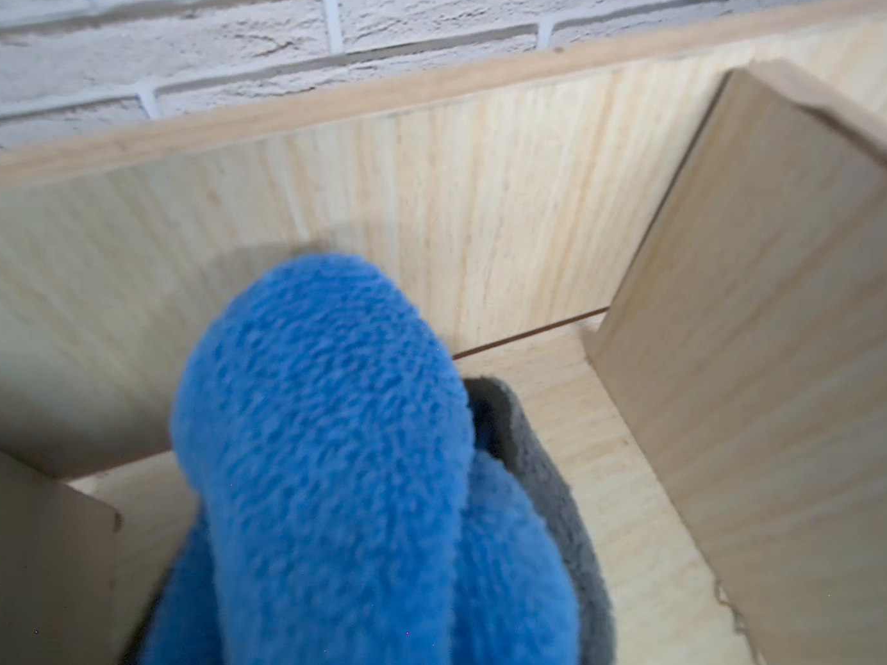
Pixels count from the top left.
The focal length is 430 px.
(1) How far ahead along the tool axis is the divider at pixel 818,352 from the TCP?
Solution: about 1.1 cm
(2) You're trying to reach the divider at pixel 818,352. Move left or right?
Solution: right
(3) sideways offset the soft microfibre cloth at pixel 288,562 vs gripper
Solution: 1.6 cm left
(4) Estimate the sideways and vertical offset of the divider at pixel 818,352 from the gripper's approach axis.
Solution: 8.1 cm right, 3.7 cm up
